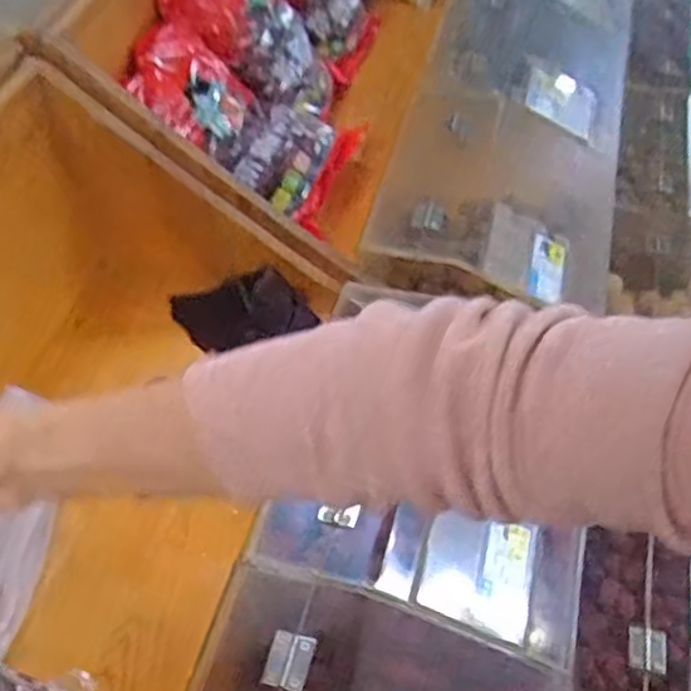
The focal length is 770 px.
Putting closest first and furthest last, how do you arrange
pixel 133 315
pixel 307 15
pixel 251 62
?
pixel 133 315 → pixel 251 62 → pixel 307 15

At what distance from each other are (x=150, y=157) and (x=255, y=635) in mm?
436

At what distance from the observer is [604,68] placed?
123.2cm

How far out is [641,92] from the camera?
126.6cm

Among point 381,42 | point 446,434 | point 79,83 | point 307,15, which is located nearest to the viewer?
point 446,434

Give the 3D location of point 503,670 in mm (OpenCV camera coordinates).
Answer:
(126, 260, 594)

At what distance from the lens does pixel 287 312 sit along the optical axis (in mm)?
766

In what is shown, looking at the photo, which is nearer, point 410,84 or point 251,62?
point 251,62

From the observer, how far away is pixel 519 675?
0.591 metres

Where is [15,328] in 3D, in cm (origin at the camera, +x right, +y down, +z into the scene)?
(-29.2, -1.4, 69.0)

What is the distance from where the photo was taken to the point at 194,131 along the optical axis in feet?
2.606

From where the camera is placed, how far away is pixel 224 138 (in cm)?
80.5

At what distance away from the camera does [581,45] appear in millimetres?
1196

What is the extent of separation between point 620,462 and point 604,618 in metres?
0.559

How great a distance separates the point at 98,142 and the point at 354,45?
0.499 metres

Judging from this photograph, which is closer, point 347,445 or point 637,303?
point 347,445

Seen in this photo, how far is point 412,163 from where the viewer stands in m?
0.951

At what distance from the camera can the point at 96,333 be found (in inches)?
29.34

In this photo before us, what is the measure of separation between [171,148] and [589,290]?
23.72 inches

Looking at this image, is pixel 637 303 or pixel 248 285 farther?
pixel 637 303

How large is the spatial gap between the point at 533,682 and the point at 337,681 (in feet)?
0.513

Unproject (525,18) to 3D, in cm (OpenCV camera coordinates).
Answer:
(25.4, -45.6, 113.4)

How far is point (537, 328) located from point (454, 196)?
2.316 feet
